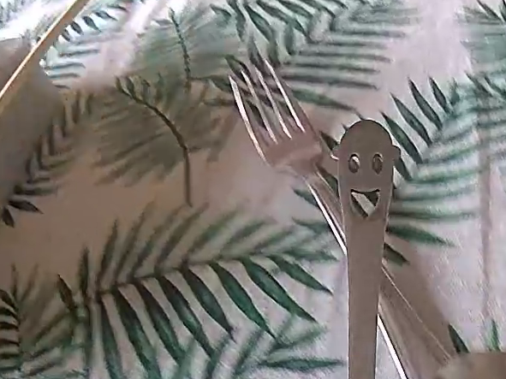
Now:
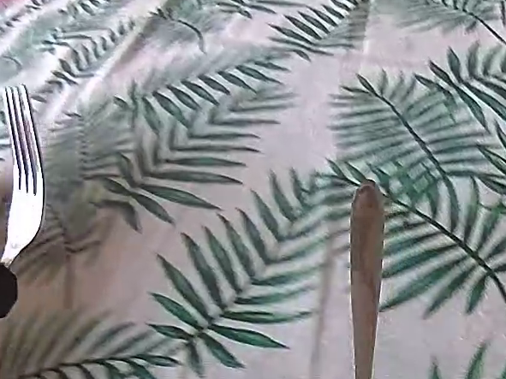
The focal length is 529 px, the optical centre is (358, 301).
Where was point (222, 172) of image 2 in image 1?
[354, 77]
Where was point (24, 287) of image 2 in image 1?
[129, 186]
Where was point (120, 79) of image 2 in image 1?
out of view
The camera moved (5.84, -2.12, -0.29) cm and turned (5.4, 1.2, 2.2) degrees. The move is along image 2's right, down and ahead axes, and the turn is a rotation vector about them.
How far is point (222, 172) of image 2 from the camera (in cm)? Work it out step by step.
Same point in image 1: (354, 77)
Lens distortion: too large to triangulate
Depth by eye ≈ 25.7 cm
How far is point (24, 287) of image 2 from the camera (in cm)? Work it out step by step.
Same point in image 1: (129, 186)
Lens distortion: too large to triangulate
Depth by eye ≈ 23.5 cm
